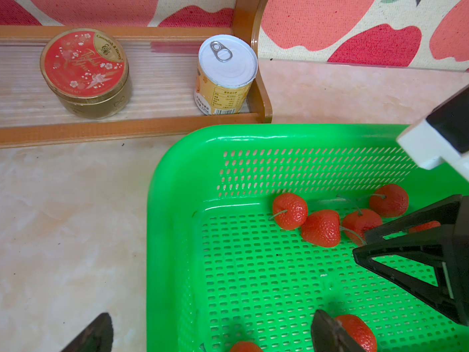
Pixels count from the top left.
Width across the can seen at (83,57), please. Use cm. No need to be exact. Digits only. 9
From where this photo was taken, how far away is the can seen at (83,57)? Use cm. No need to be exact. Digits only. 27
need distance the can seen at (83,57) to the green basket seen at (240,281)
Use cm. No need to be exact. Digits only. 31
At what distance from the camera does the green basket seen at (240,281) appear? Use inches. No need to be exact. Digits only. 9
